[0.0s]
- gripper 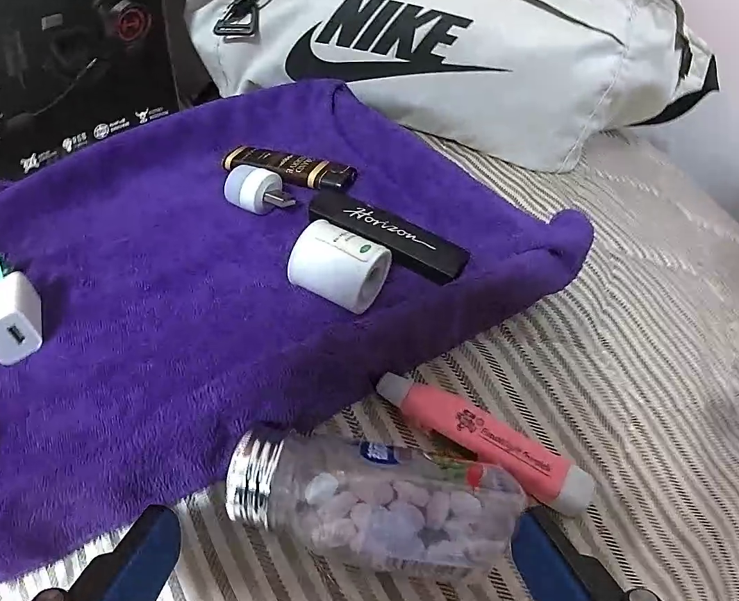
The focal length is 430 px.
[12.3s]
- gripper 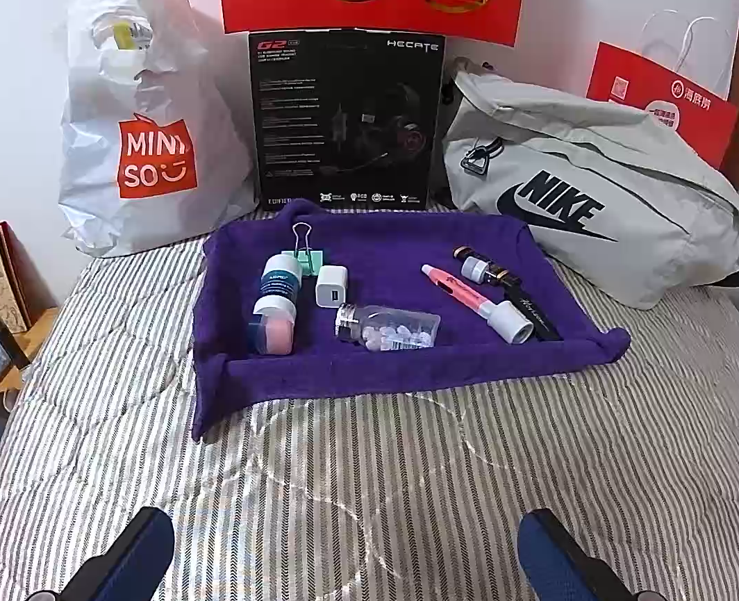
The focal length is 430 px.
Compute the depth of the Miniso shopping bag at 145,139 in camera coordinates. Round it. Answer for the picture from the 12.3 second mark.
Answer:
~37 centimeters
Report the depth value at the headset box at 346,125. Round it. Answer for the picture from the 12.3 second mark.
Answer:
~47 centimeters
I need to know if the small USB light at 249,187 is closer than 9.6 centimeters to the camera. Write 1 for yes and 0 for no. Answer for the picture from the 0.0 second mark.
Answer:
0
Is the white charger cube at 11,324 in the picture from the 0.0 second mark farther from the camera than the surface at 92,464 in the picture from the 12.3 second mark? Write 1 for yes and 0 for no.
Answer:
0
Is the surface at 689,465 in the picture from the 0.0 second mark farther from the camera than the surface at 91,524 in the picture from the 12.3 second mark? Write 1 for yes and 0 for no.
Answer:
0
